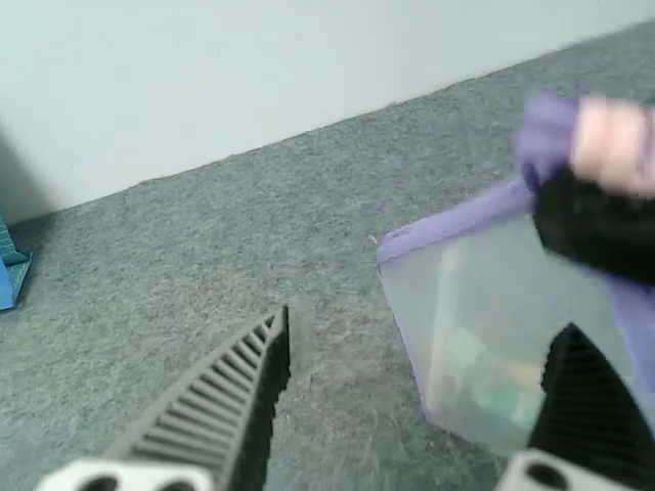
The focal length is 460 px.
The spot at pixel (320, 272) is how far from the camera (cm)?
38.2 centimetres

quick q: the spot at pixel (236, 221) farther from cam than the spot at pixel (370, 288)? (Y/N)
Y

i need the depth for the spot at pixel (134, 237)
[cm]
41.6 centimetres

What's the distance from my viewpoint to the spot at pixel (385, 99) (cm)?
57.6 centimetres

